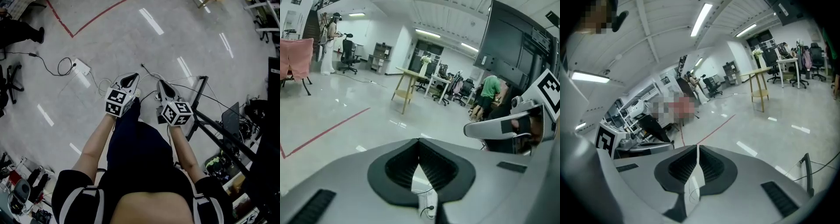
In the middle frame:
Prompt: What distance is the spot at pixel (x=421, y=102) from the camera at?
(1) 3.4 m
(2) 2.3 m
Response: (2)

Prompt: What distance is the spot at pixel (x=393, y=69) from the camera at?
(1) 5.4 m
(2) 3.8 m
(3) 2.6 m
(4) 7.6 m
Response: (2)

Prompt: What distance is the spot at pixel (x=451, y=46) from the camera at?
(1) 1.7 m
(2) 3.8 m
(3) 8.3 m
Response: (2)

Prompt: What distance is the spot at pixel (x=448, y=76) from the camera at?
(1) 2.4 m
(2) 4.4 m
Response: (1)

